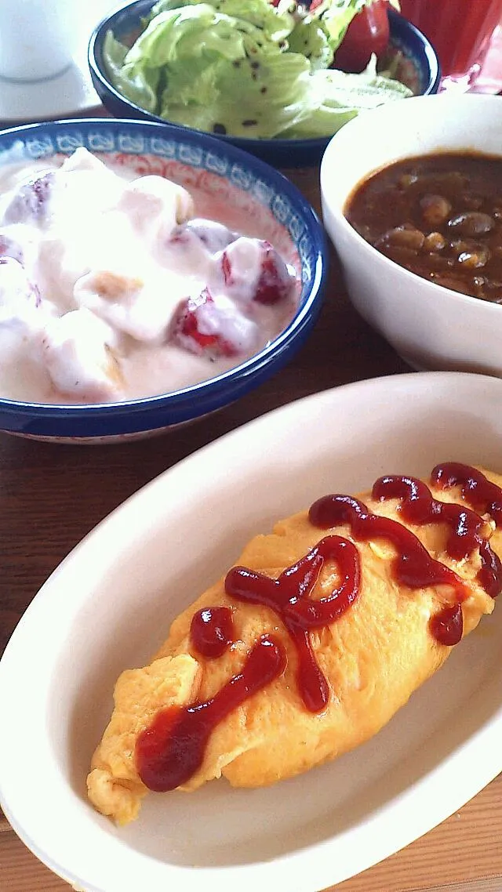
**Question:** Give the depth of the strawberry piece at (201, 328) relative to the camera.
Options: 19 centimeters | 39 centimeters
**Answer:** 39 centimeters

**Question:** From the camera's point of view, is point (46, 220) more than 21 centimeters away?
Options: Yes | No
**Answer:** Yes

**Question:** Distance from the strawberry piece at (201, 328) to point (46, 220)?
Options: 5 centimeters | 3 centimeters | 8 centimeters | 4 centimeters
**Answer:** 8 centimeters

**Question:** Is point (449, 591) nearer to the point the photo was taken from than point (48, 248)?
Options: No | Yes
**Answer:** Yes

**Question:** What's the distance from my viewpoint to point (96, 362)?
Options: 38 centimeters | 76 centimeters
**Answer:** 38 centimeters

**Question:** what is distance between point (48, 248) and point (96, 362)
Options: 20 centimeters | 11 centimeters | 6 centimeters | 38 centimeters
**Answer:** 6 centimeters

